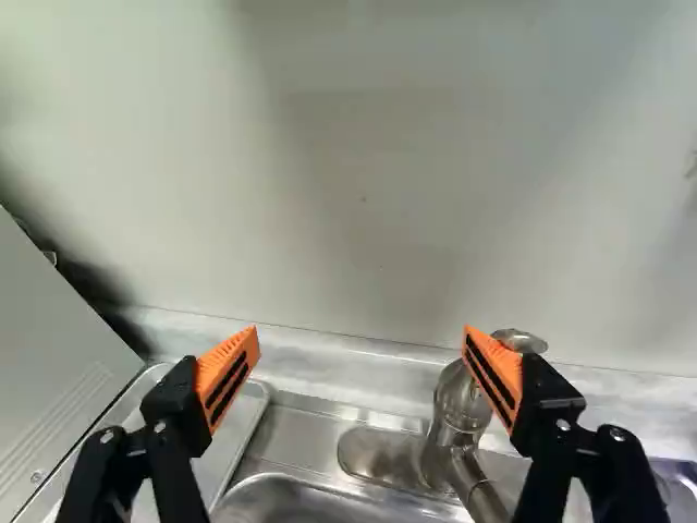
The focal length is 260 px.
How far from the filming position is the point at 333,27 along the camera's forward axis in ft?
0.559

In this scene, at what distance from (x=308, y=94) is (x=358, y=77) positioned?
0.133ft

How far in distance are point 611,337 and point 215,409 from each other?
36.9 cm

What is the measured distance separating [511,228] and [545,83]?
10.5cm

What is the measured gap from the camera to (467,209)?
0.226 metres

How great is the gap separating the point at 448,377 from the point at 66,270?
0.620 metres

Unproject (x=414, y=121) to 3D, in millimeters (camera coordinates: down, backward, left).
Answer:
(-115, -194, -41)

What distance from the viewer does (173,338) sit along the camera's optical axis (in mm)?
432

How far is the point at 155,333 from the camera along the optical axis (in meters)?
0.439

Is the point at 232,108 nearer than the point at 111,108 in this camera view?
Yes

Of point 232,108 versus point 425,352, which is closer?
point 232,108

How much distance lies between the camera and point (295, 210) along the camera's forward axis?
0.264m

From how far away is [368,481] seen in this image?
316 millimetres

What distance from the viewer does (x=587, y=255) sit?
227 mm

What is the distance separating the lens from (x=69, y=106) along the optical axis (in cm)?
24.4

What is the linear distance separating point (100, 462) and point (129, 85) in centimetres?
28.9

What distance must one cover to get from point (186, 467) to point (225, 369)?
0.169 ft

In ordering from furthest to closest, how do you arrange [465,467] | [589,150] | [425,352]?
[425,352] → [465,467] → [589,150]

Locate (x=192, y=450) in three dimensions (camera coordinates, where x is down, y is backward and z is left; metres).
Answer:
(0.076, -0.113, 0.073)

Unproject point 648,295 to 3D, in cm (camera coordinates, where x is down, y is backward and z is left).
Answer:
(1.9, -23.6, -26.8)

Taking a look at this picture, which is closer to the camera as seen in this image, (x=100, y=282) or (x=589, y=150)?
(x=589, y=150)

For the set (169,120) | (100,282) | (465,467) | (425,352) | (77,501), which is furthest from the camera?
(100,282)

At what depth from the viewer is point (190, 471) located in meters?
0.090
